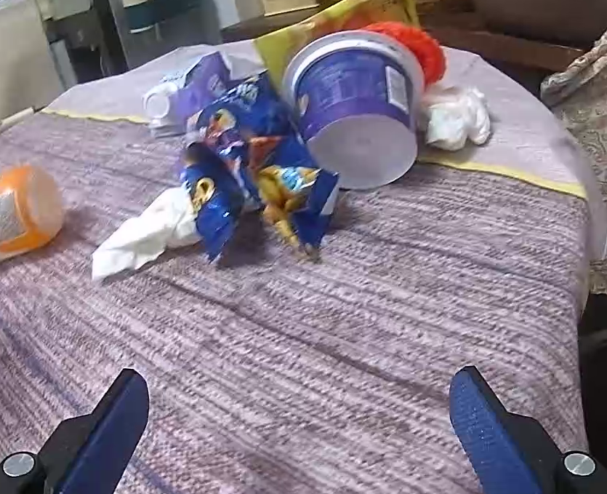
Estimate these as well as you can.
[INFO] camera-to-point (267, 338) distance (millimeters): 194
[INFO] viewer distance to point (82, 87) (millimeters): 631
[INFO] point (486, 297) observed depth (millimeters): 189
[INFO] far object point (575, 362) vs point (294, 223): point (294, 223)
